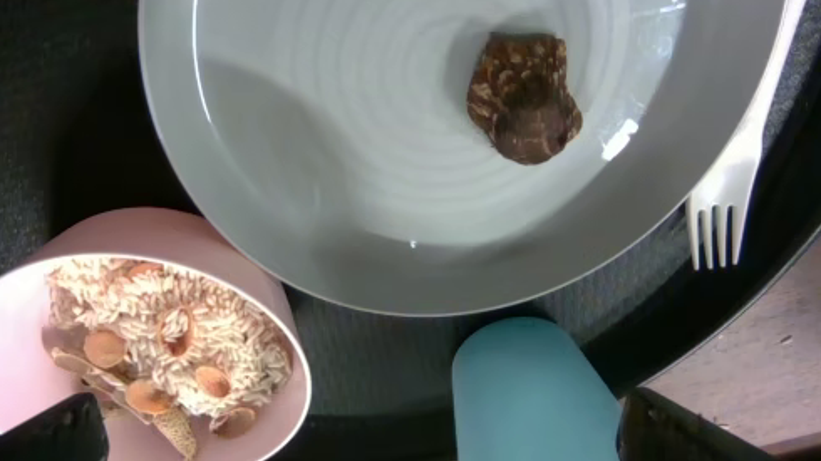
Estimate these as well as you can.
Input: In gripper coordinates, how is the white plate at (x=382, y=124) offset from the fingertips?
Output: Right 6 mm; up 22 mm; forward 111 mm.
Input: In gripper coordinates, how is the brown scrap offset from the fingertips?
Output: Right 47 mm; up 37 mm; forward 91 mm.
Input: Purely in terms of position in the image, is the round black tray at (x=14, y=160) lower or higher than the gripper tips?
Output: Higher.
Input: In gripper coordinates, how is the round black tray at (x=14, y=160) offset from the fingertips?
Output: Left 121 mm; up 11 mm; forward 106 mm.
